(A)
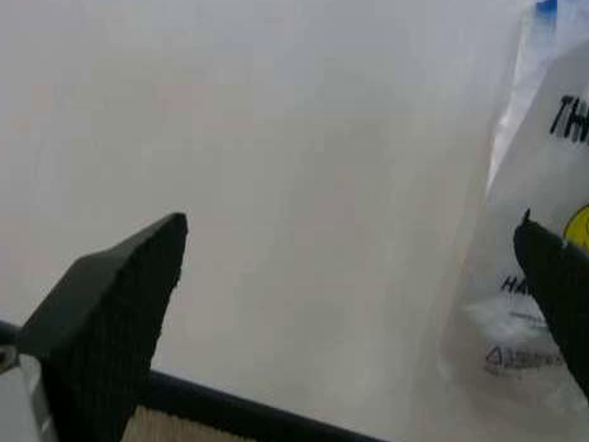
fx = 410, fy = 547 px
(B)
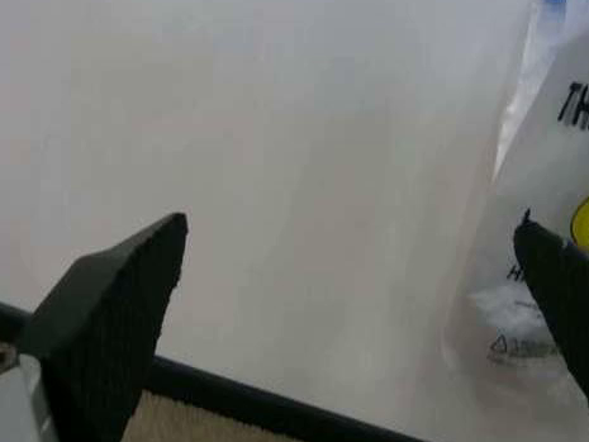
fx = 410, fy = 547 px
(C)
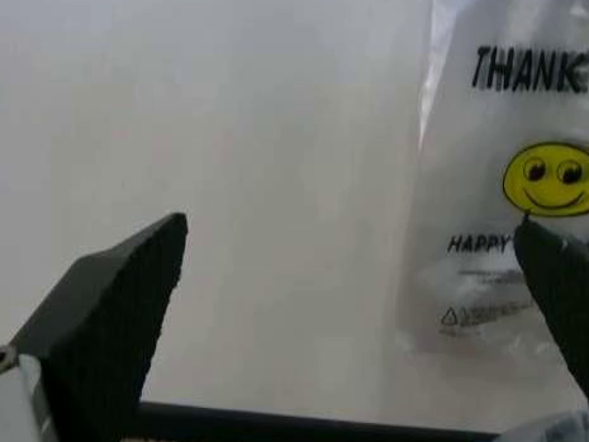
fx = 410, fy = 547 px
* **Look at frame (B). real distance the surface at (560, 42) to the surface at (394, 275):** 24.8 centimeters
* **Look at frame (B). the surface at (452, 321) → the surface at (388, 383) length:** 14.8 centimeters
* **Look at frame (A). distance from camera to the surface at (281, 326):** 53.1 centimeters
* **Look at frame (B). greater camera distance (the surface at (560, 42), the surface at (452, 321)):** the surface at (452, 321)
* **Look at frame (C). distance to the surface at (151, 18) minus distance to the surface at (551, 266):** 31.5 centimeters
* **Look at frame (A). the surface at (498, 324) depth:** 42.7 centimeters
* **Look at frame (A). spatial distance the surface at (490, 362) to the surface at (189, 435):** 40.1 centimeters
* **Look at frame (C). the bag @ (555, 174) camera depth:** 41.9 centimeters
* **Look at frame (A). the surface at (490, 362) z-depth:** 43.6 centimeters
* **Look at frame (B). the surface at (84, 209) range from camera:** 52.1 centimeters
